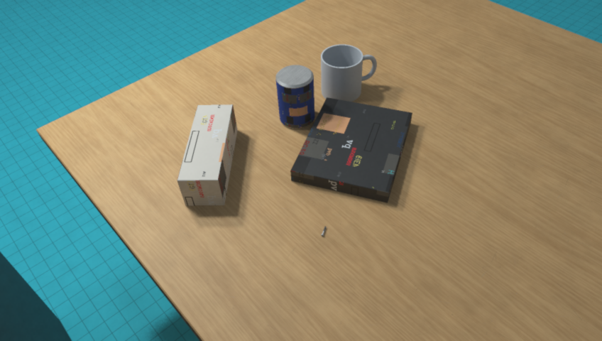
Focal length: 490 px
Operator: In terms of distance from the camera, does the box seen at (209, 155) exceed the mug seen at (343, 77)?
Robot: No
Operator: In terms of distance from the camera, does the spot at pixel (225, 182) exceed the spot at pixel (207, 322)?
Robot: Yes
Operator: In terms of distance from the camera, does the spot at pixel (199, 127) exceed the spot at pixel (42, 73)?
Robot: No
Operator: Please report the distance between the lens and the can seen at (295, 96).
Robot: The depth is 0.934 m.
